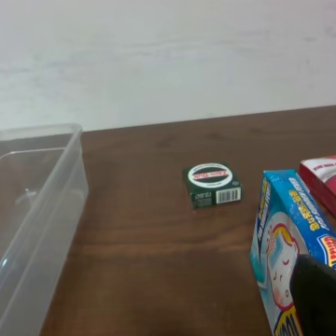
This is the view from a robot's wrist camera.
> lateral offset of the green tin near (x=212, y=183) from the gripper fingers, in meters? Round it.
0.09m to the right, approximately.
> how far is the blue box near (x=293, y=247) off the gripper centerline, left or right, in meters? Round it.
Should be 0.10m to the right.
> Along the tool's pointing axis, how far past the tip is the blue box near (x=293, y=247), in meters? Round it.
Close to 0.08m.
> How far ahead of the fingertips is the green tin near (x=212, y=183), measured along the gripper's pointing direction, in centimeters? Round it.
Approximately 26cm.
